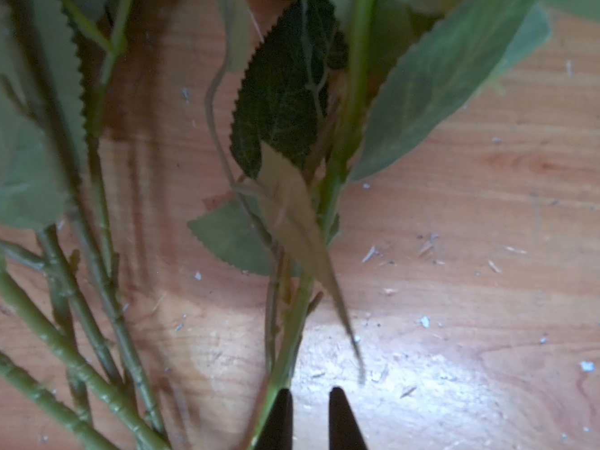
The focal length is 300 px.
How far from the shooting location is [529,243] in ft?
0.34

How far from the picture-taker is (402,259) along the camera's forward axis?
0.11 metres

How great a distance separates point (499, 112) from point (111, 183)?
5.34 inches

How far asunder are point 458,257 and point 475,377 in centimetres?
4.7

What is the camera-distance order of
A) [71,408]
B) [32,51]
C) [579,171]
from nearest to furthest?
1. [32,51]
2. [579,171]
3. [71,408]

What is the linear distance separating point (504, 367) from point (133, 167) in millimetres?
156

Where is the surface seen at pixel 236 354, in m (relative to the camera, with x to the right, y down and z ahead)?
(-0.025, 0.049, 0.122)

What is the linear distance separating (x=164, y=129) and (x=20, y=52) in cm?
3.9

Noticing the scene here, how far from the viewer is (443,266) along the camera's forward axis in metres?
0.11

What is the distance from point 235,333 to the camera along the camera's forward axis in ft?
0.39

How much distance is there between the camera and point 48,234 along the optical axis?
3.97 inches

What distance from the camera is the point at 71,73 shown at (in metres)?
0.08

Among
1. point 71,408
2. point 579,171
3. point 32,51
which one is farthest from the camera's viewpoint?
point 71,408

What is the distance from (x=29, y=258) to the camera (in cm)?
11.4

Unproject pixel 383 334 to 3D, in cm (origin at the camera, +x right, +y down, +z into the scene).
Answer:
(3.3, 3.9, 11.6)

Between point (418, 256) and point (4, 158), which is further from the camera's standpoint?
point (418, 256)

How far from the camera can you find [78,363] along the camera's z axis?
0.11m

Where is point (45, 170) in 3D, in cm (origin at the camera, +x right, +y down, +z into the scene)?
(-6.7, -1.3, 8.2)

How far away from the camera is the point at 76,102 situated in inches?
3.08

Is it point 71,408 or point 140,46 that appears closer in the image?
point 140,46

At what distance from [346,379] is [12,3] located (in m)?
0.14

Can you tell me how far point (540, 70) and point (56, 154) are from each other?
143mm

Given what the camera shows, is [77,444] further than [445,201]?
Yes
